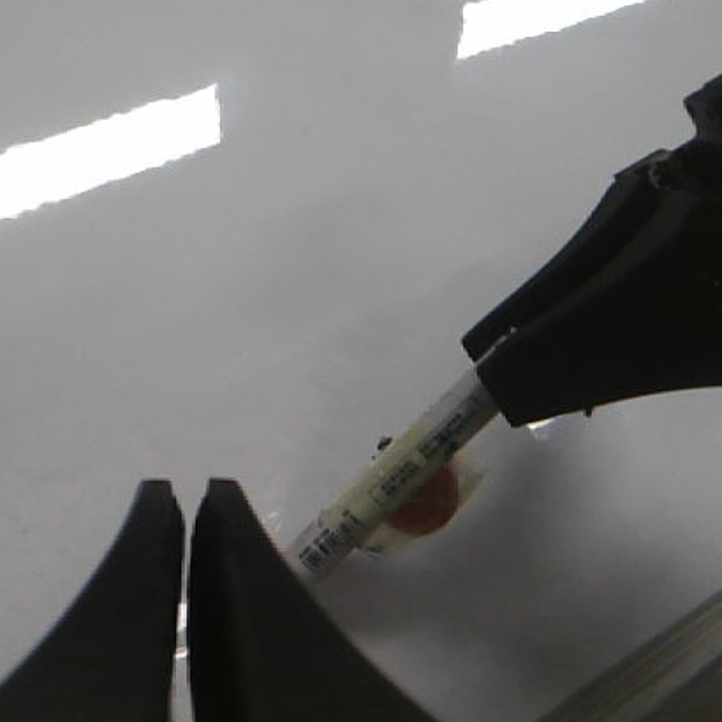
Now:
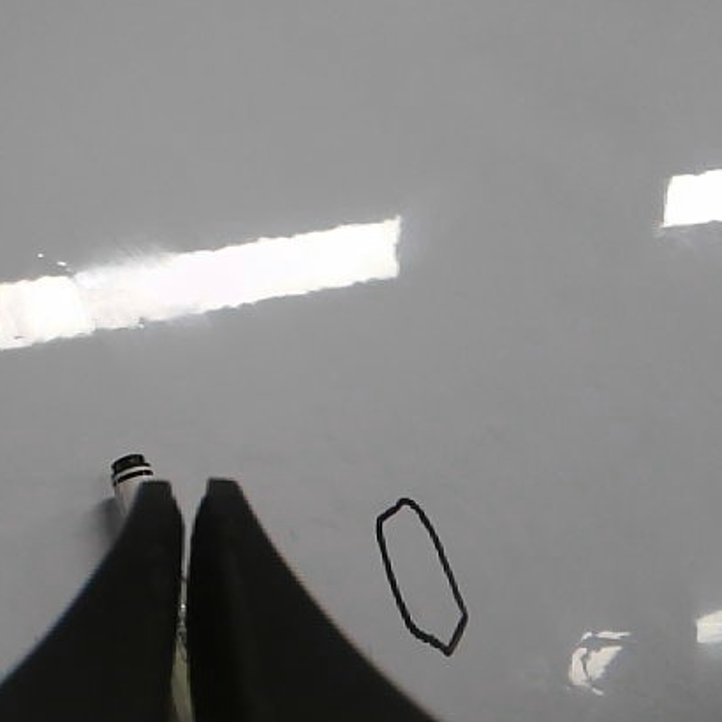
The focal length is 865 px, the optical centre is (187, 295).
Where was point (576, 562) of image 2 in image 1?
hidden
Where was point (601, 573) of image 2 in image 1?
hidden
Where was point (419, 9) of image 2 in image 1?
out of view
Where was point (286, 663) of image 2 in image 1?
on the gripper
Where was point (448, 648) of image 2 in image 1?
hidden
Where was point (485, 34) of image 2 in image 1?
out of view
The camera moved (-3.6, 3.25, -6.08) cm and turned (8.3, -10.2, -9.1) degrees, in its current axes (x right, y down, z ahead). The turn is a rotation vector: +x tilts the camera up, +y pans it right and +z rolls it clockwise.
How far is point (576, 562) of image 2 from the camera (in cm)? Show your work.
Match in image 1: hidden, so can't triangulate
Depth ~ 35.4 cm
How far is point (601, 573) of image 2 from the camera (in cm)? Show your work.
Match in image 1: hidden, so can't triangulate
Depth ~ 35.4 cm
